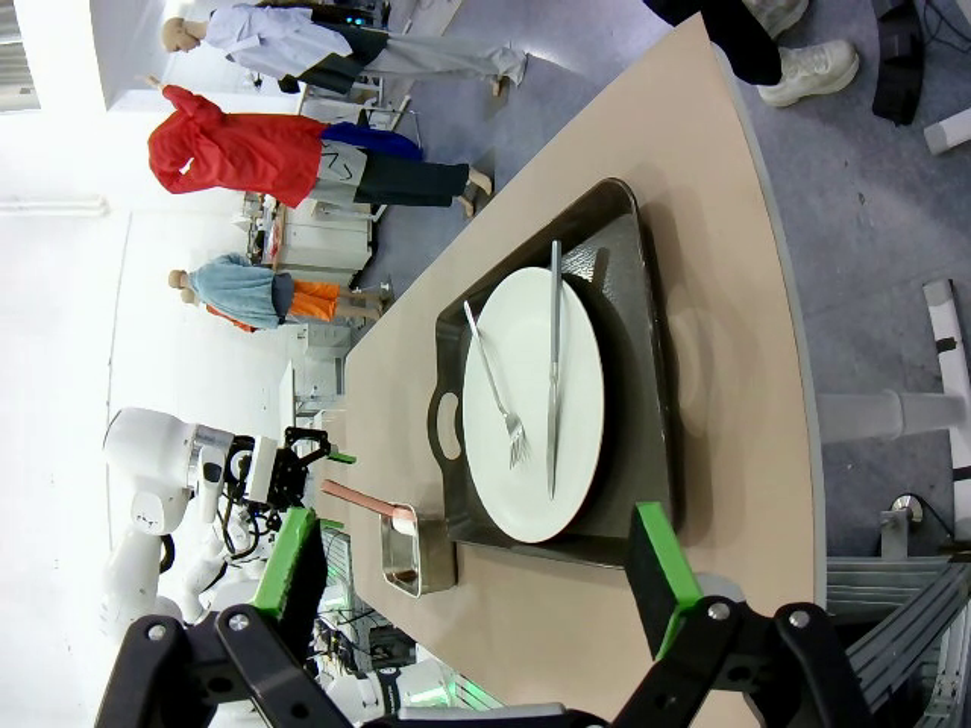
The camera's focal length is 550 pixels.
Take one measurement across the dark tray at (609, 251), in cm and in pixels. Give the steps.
Actual size ≈ 29.0 cm
Edge pixels: (531, 237), (563, 558)
Apparent size = √((563 − 531)² + (558 − 237)²) = 323 px
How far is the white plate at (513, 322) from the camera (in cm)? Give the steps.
Actual size ≈ 25.4 cm
Edge pixels: (533, 269), (533, 542)
Apparent size = 542 − 269 = 273 px
Distance = focal length × actual size ÷ apparent size = 550 × 25.4 ÷ 273 = 51.2 cm
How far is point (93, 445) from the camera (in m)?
3.873
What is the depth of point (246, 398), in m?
4.674
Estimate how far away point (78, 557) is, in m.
3.568
